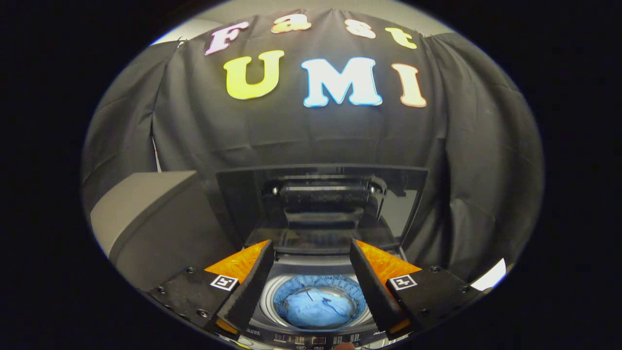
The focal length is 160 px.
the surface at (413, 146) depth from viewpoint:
0.660 m.
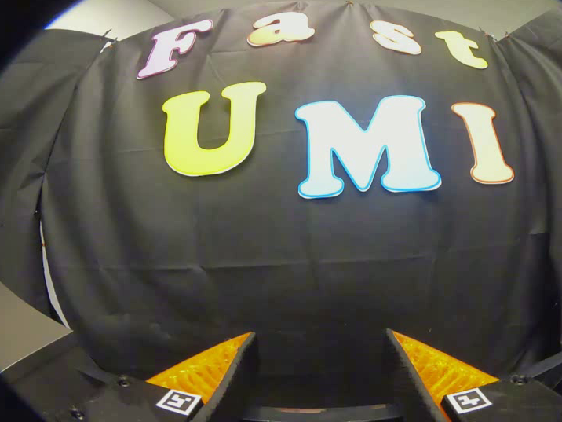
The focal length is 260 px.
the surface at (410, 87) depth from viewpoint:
0.583 m.
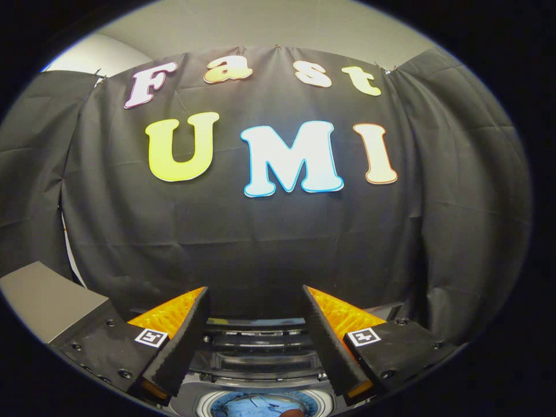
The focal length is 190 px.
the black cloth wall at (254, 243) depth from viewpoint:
0.650 m.
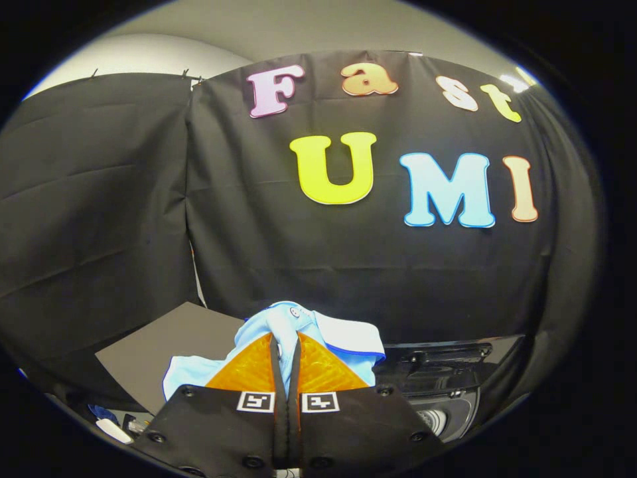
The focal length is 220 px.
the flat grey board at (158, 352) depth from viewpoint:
0.254 m.
